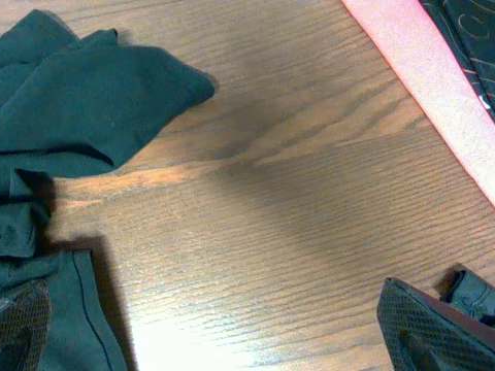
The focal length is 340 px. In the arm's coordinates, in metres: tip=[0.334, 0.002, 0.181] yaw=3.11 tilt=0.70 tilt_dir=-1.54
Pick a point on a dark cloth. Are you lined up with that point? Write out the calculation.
Dark cloth: at (490, 30)
Where the gripper would land if lowered vertically: (223, 286)
Gap right in the picture ≈ 0.244 m
Gap up in the picture ≈ 0.225 m
Picture right, in the arm's axes = (cos(yaw), sin(yaw)) = (cos(3.11), sin(3.11)) = (-1.000, 0.032)
Picture up, in the arm's axes = (-sin(yaw), cos(yaw)) = (-0.032, -1.000)
Move = gap right × picture right + gap up × picture up = 0.244 × (-1.000, 0.032) + 0.225 × (-0.032, -1.000) = (-0.251, -0.217) m
Goal = tip + move = (0.334, 0.002) + (-0.251, -0.217) = (0.083, -0.215) m
Length of the move = √((-0.251)² + (-0.217)²) = 0.332 m
Lined up (within 0.02 m)? 0.332 ≥ 0.02, so no
